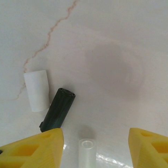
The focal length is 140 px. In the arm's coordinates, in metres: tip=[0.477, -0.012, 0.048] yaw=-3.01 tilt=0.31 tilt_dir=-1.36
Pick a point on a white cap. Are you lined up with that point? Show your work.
White cap: at (36, 90)
Spot straight below the gripper: (96, 119)
Offset right in the picture ≈ -0.046 m
Offset up in the picture ≈ 0.029 m
Picture right, in the arm's axes = (cos(yaw), sin(yaw)) = (cos(-3.01), sin(-3.01)) = (-0.991, -0.131)
Picture up, in the arm's axes = (-sin(yaw), cos(yaw)) = (0.131, -0.991)
Move = offset right · picture right + offset up · picture up = -0.046 · (-0.991, -0.131) + 0.029 · (0.131, -0.991) = (0.049, -0.023) m
New position = tip + move = (0.477, -0.012) + (0.049, -0.023) = (0.526, -0.035) m
Length of the move = √(0.049² + (-0.023)²) = 0.054 m
Lined up (within 0.02 m)? 0.054 ≥ 0.02, so no
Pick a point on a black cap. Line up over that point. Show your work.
Black cap: at (58, 109)
Spot straight below the gripper: (96, 119)
Offset right in the picture ≈ -0.029 m
Offset up in the picture ≈ 0.014 m
Picture right, in the arm's axes = (cos(yaw), sin(yaw)) = (cos(-3.01), sin(-3.01)) = (-0.991, -0.131)
Picture up, in the arm's axes = (-sin(yaw), cos(yaw)) = (0.131, -0.991)
Move = offset right · picture right + offset up · picture up = -0.029 · (-0.991, -0.131) + 0.014 · (0.131, -0.991) = (0.031, -0.010) m
New position = tip + move = (0.477, -0.012) + (0.031, -0.010) = (0.508, -0.022) m
Length of the move = √(0.031² + (-0.010)²) = 0.033 m
Lined up already (within 0.02 m)? 0.033 ≥ 0.02, so no
